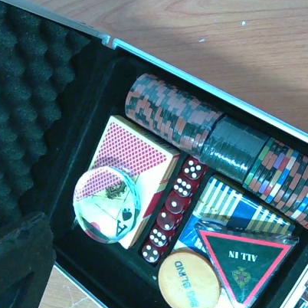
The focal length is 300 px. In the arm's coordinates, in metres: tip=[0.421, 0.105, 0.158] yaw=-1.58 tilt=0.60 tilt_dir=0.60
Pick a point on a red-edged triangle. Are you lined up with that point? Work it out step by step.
Red-edged triangle: at (247, 259)
Spot straight below the gripper: (250, 179)
Error right in the picture ≈ -0.002 m
Error up in the picture ≈ -0.055 m
Picture right, in the arm's axes = (cos(yaw), sin(yaw)) = (cos(-1.58), sin(-1.58)) = (-0.009, -1.000)
Picture up, in the arm's axes = (-sin(yaw), cos(yaw)) = (1.000, -0.009)
Move = error right × picture right + error up × picture up = -0.002 × (-0.009, -1.000) + (-0.055) × (1.000, -0.009) = (-0.055, 0.002) m
Target = tip + move = (0.421, 0.105) + (-0.055, 0.002) = (0.366, 0.107) m
Distance to move = √((-0.055)² + 0.002²) = 0.055 m
Lined up (within 0.02 m)? 0.055 ≥ 0.02, so no
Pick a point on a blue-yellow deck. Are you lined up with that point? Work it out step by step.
Blue-yellow deck: at (235, 210)
Spot straight below the gripper: (250, 179)
Error right in the picture ≈ -0.013 m
Error up in the picture ≈ -0.025 m
Picture right, in the arm's axes = (cos(yaw), sin(yaw)) = (cos(-1.58), sin(-1.58)) = (-0.009, -1.000)
Picture up, in the arm's axes = (-sin(yaw), cos(yaw)) = (1.000, -0.009)
Move = error right × picture right + error up × picture up = -0.013 × (-0.009, -1.000) + (-0.025) × (1.000, -0.009) = (-0.025, 0.013) m
Target = tip + move = (0.421, 0.105) + (-0.025, 0.013) = (0.396, 0.118) m
Distance to move = √((-0.025)² + 0.013²) = 0.028 m
Lined up (within 0.02 m)? 0.028 ≥ 0.02, so no
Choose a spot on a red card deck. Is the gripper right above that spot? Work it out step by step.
Red card deck: at (136, 164)
Spot straight below the gripper: (250, 179)
Error right in the picture ≈ -0.091 m
Error up in the picture ≈ 0.004 m
Picture right, in the arm's axes = (cos(yaw), sin(yaw)) = (cos(-1.58), sin(-1.58)) = (-0.009, -1.000)
Picture up, in the arm's axes = (-sin(yaw), cos(yaw)) = (1.000, -0.009)
Move = error right × picture right + error up × picture up = -0.091 × (-0.009, -1.000) + 0.004 × (1.000, -0.009) = (0.005, 0.091) m
Target = tip + move = (0.421, 0.105) + (0.005, 0.091) = (0.426, 0.196) m
Distance to move = √(0.005² + 0.091²) = 0.091 m
Lined up (within 0.02 m)? 0.091 ≥ 0.02, so no
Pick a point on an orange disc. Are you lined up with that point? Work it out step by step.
Orange disc: at (189, 283)
Spot straight below the gripper: (250, 179)
Error right in the picture ≈ -0.045 m
Error up in the picture ≈ -0.080 m
Picture right, in the arm's axes = (cos(yaw), sin(yaw)) = (cos(-1.58), sin(-1.58)) = (-0.009, -1.000)
Picture up, in the arm's axes = (-sin(yaw), cos(yaw)) = (1.000, -0.009)
Move = error right × picture right + error up × picture up = -0.045 × (-0.009, -1.000) + (-0.080) × (1.000, -0.009) = (-0.080, 0.046) m
Target = tip + move = (0.421, 0.105) + (-0.080, 0.046) = (0.341, 0.151) m
Distance to move = √((-0.080)² + 0.046²) = 0.092 m
Lined up (within 0.02 m)? 0.092 ≥ 0.02, so no
